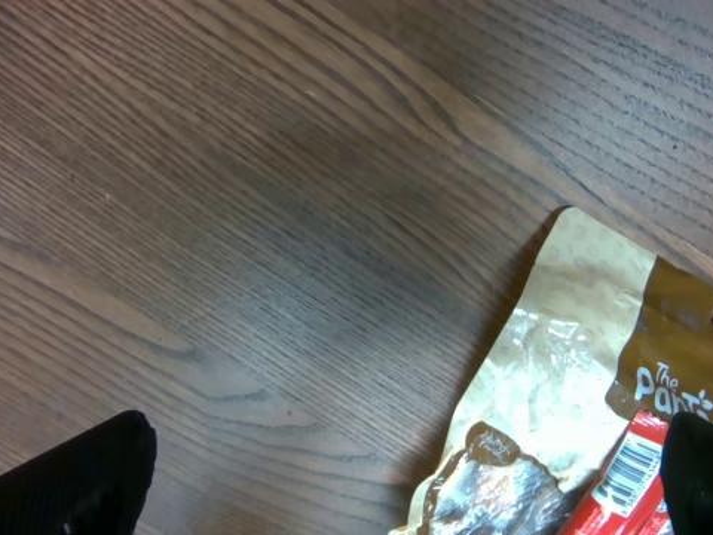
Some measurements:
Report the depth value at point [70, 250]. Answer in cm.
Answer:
Approx. 23.4 cm.
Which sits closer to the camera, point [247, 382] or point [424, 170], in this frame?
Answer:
Point [424, 170].
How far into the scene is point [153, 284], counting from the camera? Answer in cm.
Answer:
Approx. 23.1 cm.
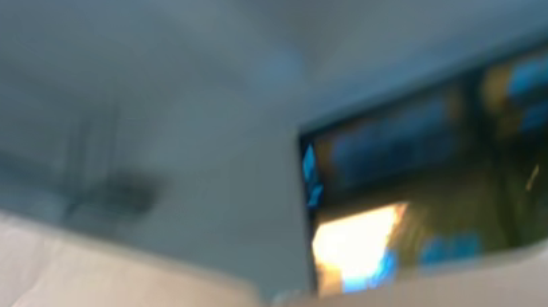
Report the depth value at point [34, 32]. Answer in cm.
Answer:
Approx. 171.8 cm.
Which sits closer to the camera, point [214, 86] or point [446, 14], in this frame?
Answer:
Point [446, 14].
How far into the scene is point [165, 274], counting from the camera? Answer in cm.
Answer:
Approx. 69.5 cm.
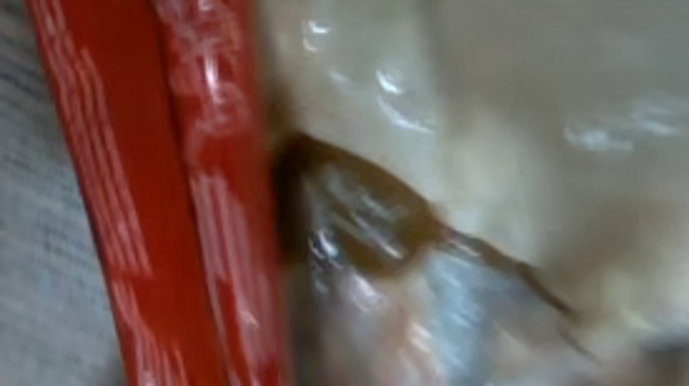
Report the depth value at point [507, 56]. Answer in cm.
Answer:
Approx. 10.9 cm.
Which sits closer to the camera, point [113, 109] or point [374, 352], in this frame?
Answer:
Point [113, 109].
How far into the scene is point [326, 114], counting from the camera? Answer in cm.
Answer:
Approx. 11.1 cm.
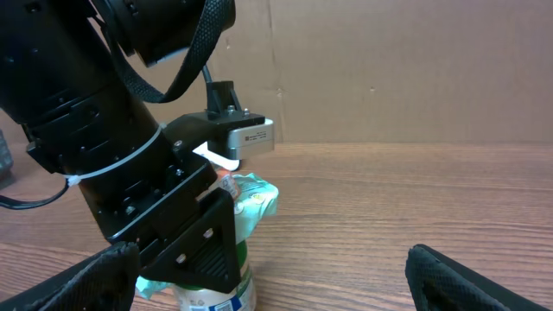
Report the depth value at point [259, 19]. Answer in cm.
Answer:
Approx. 55.4 cm.
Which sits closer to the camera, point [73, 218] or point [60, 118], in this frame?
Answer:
Point [60, 118].
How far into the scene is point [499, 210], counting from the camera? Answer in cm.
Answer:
Approx. 36.9 cm.
